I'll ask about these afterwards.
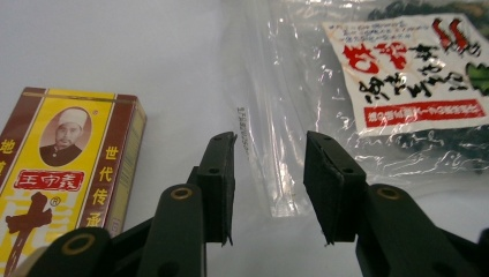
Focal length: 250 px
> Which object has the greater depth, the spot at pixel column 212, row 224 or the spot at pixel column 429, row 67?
spot at pixel column 429, row 67
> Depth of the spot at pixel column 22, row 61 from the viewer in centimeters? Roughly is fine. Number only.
17
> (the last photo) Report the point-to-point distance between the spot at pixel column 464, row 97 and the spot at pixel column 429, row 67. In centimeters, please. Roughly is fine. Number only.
3
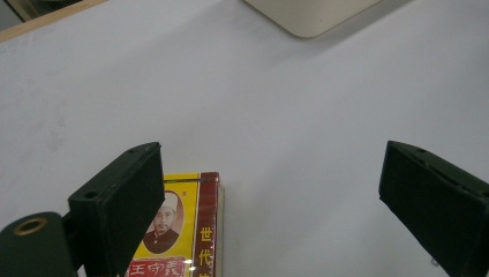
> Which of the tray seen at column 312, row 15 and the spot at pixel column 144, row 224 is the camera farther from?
tray seen at column 312, row 15
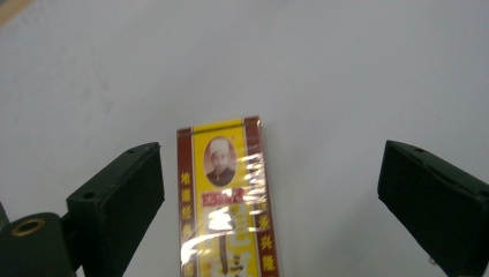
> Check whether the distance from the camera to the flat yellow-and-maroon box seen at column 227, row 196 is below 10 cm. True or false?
False
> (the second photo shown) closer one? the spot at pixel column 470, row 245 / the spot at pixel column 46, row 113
spot at pixel column 470, row 245
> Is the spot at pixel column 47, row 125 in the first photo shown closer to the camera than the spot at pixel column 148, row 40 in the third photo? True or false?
True
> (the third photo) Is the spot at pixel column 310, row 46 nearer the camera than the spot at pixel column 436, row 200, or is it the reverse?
spot at pixel column 436, row 200
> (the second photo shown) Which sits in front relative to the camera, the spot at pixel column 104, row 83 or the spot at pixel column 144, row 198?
spot at pixel column 144, row 198
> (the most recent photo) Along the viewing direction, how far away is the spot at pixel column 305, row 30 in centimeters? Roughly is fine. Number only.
21
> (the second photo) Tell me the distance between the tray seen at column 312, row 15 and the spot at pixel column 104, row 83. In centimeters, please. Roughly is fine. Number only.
19
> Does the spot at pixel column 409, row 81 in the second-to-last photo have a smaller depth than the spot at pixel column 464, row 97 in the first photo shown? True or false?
False
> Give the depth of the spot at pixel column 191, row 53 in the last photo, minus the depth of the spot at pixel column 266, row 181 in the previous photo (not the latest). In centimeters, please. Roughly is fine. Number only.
5
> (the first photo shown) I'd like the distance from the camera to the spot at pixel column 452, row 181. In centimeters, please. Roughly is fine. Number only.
16
